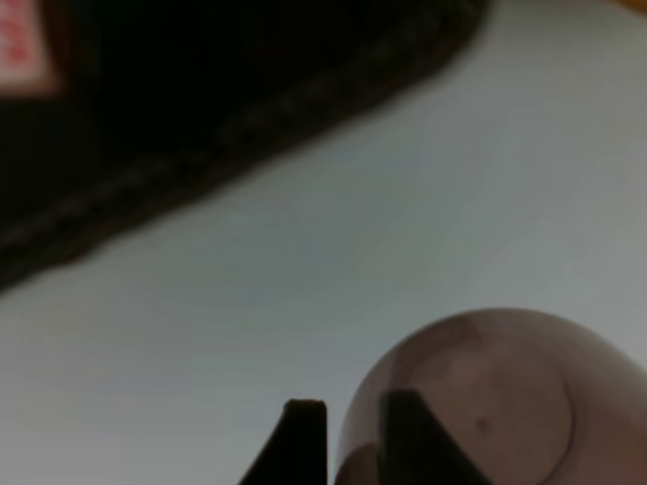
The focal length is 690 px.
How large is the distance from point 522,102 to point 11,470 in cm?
26.0

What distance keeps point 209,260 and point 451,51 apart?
13.0 cm

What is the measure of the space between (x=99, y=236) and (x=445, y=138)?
0.148 m

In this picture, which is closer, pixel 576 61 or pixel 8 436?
pixel 576 61

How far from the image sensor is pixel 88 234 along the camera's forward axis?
11.34 inches

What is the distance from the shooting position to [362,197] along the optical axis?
0.280 meters

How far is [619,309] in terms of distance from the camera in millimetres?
268

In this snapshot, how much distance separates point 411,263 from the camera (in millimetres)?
278

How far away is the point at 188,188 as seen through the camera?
0.284 m

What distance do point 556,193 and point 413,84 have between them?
7.2 centimetres

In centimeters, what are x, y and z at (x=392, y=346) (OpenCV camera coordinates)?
(2.8, 4.2, 27.8)

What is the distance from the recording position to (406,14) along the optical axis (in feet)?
0.892

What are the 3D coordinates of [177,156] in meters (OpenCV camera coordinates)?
(-0.059, -0.035, 0.282)

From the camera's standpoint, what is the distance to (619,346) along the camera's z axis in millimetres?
267

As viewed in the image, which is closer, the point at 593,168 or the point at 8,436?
the point at 593,168

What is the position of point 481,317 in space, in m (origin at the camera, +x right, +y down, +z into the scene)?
(0.062, 0.030, 0.271)

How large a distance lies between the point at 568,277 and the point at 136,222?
0.575ft

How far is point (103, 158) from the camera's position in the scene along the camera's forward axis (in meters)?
0.284

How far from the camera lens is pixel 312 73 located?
0.277 meters

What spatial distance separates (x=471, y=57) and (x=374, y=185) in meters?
0.064
